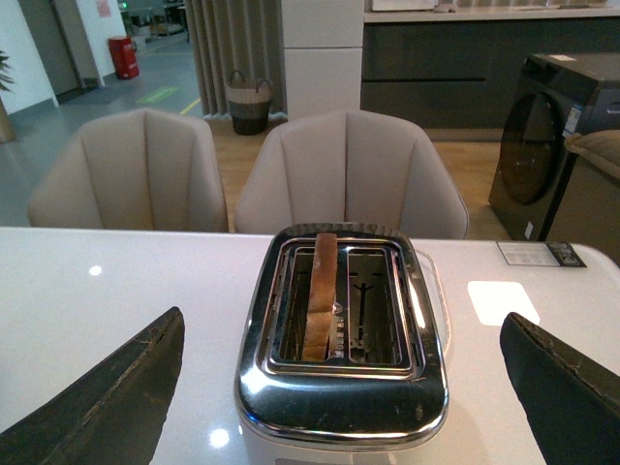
[request] On the wrist camera, does the arm need to shift up or down to be pointed dead at the toaster @ x=341, y=339?
[reply] Down
[request] Can you tell how far the toaster @ x=341, y=339 is from the camera?
[reply] 293 mm
[request] Figure out whether the toaster @ x=341, y=339 lies left or right of the hand.
[reply] Right
[request] How far in front of the tool tip does the bread @ x=320, y=292 sit along the gripper's pointing direction, ignoring sideways offset?
[reply] 151 mm
